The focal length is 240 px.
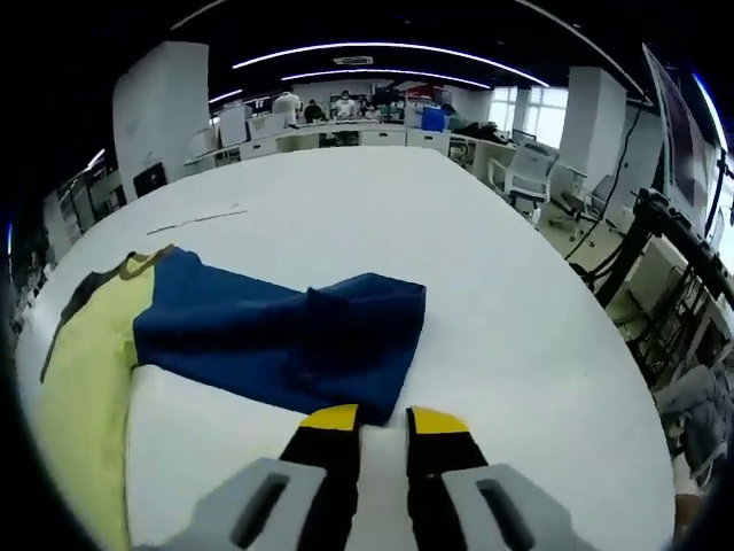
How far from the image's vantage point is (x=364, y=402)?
0.393 feet

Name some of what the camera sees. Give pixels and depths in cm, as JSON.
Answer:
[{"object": "blue sleeve", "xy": [281, 339], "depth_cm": 15.4}, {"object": "white bench", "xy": [482, 287], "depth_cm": 20.5}]

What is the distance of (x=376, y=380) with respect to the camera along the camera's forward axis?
133 mm

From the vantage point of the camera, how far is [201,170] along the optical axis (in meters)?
1.903

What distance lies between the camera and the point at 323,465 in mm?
61

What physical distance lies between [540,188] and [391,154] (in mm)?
1791

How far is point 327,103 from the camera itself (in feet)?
14.429

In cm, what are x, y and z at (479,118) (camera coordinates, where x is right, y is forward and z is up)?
(234.0, 415.3, 405.7)

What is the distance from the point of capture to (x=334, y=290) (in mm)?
155

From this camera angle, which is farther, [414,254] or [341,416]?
[414,254]

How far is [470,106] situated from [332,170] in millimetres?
5754

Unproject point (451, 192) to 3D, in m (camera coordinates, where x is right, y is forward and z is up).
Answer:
(0.132, 0.401, 0.186)

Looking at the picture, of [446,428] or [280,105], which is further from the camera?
[280,105]

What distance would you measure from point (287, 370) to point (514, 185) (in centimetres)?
215.2

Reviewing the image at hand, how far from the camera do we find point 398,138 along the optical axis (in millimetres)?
1797

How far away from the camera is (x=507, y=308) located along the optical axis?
185 mm

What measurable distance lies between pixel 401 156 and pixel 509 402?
0.718m

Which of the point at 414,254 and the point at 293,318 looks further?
the point at 414,254
